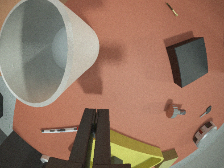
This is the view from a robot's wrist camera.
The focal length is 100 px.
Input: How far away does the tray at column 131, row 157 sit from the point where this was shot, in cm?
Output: I'd estimate 20.9cm.
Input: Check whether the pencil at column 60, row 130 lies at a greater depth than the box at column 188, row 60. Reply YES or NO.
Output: YES.
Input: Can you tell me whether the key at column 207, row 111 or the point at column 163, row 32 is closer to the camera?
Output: I'd say the point at column 163, row 32.
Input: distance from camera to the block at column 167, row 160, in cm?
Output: Depth: 18.3cm.
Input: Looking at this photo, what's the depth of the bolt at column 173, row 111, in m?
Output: It's 0.133m away.
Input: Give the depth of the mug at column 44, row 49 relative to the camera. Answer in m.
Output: Roughly 0.100m.
